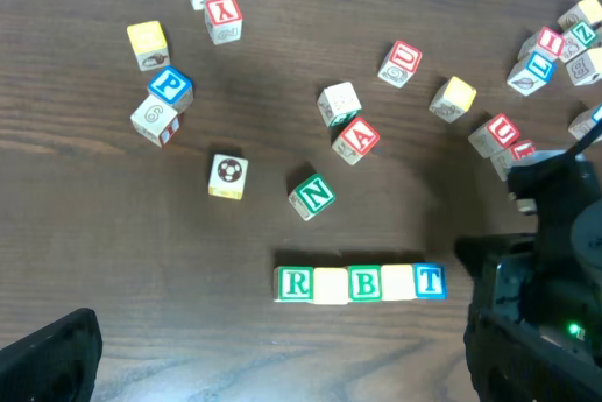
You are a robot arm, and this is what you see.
Prompt: Tapping the blue-bordered cube at pixel (169, 85) on its left edge sends it which way, away from the centre or toward the centre of the image?
A. toward the centre
B. away from the centre
Response: A. toward the centre

Prompt: If you read the photo like a line of English text, does the blue-bordered cube at pixel (169, 85) come before or after the middle?
A. before
B. after
Response: A. before

